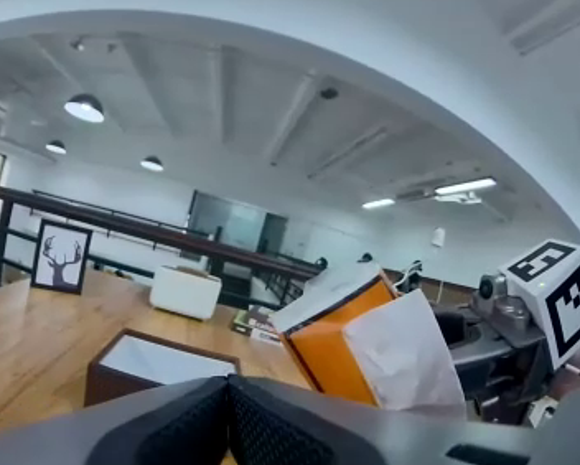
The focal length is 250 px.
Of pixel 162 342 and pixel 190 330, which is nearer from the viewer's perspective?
pixel 162 342

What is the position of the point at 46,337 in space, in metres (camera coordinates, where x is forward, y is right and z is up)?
(0.307, -0.456, -0.202)

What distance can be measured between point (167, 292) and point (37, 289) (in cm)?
38.9

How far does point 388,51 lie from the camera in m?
1.383

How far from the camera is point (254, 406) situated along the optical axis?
8.0 centimetres

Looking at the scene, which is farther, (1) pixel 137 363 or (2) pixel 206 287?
(2) pixel 206 287

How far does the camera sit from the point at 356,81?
4.820 feet

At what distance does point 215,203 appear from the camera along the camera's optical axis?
5.394m

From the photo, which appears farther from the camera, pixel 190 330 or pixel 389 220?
pixel 389 220

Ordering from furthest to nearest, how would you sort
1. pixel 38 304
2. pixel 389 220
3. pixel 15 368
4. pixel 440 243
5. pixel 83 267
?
pixel 389 220
pixel 440 243
pixel 83 267
pixel 38 304
pixel 15 368

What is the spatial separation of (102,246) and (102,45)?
393.5 cm

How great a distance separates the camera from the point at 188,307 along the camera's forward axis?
0.692m

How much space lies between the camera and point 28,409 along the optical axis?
157 mm

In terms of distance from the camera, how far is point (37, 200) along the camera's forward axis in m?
0.869

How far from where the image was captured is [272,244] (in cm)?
566.8

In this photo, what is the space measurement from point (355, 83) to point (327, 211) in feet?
15.156

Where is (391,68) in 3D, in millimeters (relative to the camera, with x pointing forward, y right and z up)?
(1376, 639, 958)

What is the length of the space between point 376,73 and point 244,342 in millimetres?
1548

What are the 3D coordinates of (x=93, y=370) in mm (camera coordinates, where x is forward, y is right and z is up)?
(205, -222, -164)

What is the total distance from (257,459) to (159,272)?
0.712 m

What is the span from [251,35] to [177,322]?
1494 mm

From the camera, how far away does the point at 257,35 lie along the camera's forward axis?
3.966 ft

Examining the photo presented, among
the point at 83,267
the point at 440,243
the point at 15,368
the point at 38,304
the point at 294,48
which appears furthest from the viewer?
the point at 440,243
